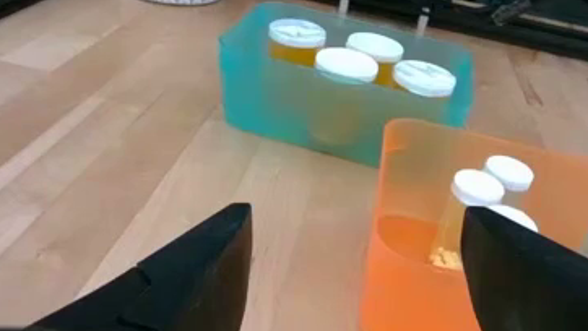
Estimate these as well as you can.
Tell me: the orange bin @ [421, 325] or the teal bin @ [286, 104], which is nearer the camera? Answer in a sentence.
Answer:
Comparing the orange bin @ [421, 325] and the teal bin @ [286, 104], the smaller distance from the camera belongs to the orange bin.
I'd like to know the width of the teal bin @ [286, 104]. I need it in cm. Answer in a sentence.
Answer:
From the image, the width of the teal bin @ [286, 104] is estimated at 17.6 cm.
